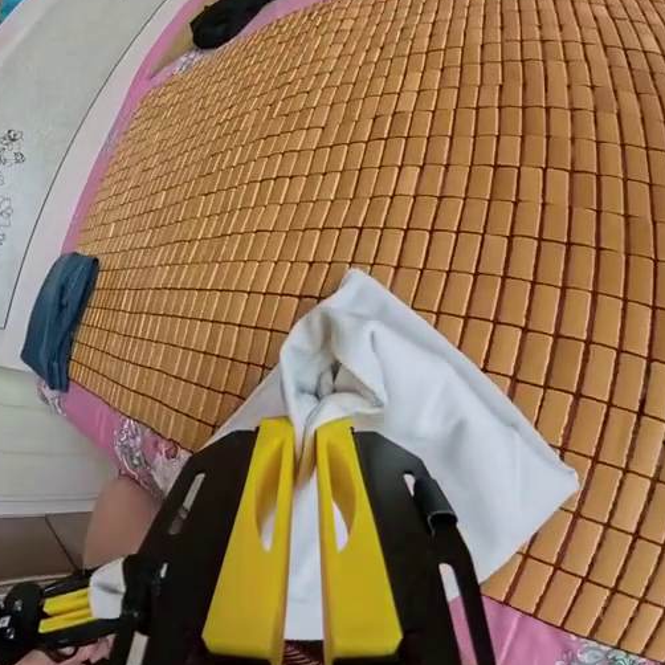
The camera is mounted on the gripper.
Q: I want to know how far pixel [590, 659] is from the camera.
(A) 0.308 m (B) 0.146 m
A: B
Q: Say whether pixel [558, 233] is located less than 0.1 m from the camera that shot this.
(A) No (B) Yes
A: A
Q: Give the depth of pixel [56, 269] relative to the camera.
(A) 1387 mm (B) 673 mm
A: B
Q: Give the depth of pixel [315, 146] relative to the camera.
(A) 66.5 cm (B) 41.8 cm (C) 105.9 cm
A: B
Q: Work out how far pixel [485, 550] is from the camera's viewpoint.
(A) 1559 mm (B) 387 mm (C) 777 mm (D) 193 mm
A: D
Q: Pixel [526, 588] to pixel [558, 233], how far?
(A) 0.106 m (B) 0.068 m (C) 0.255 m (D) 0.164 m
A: C
